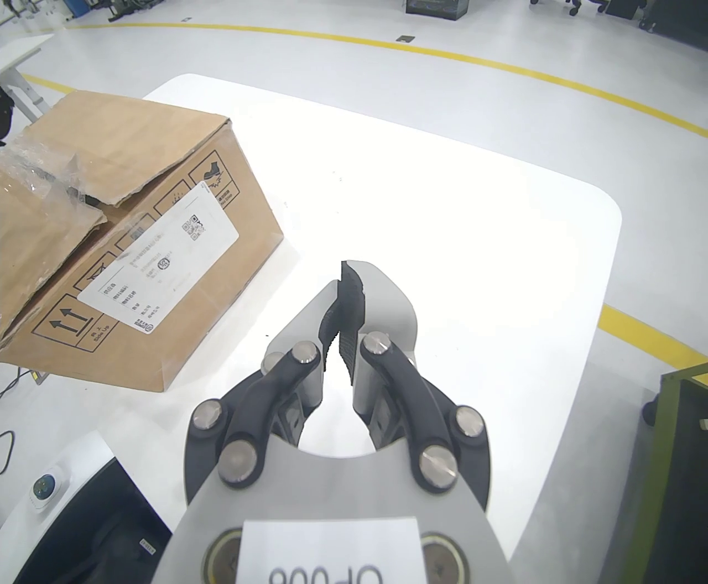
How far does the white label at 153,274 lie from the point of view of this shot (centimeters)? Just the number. 22.4
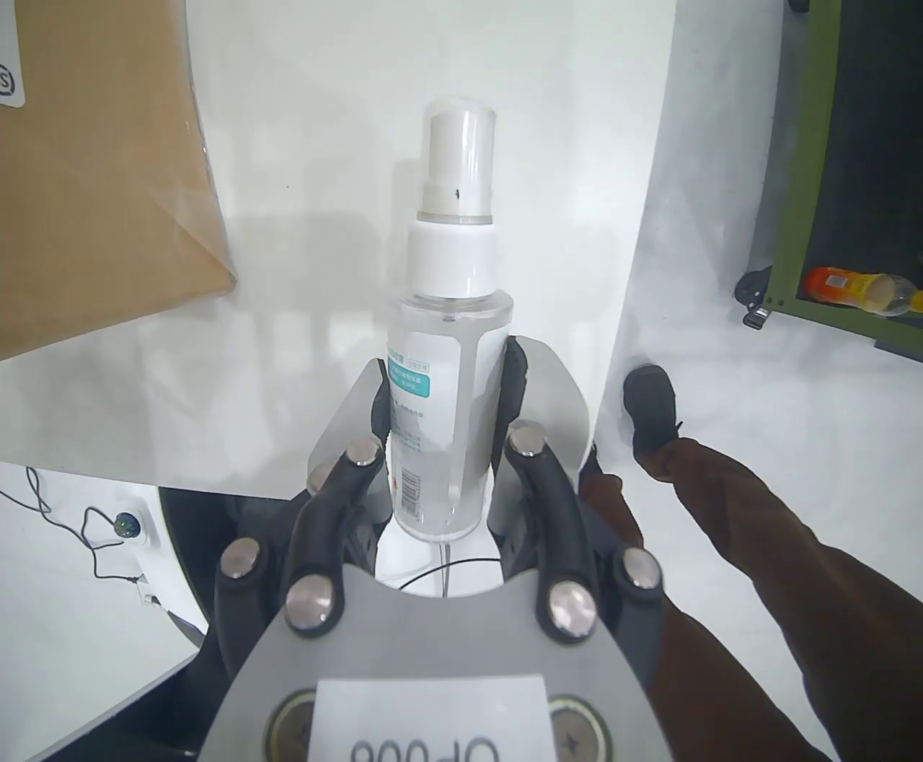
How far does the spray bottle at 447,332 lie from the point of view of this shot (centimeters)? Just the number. 9.3
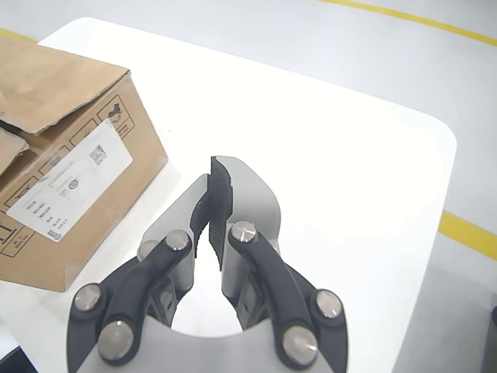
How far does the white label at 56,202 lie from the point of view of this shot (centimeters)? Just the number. 25.1
